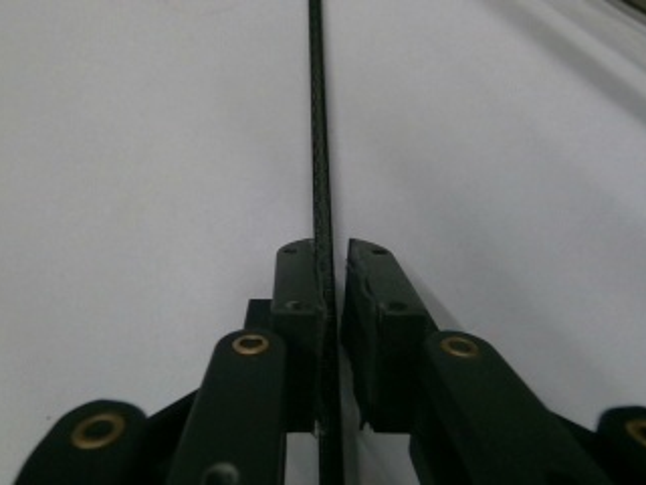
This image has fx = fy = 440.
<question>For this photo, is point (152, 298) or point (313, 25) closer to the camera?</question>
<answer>That would be point (152, 298).</answer>
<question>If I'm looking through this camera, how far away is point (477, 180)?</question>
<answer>I'd estimate 125 millimetres.</answer>
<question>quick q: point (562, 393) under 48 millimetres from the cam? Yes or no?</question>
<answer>No</answer>
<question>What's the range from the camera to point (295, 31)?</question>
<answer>About 147 millimetres.</answer>
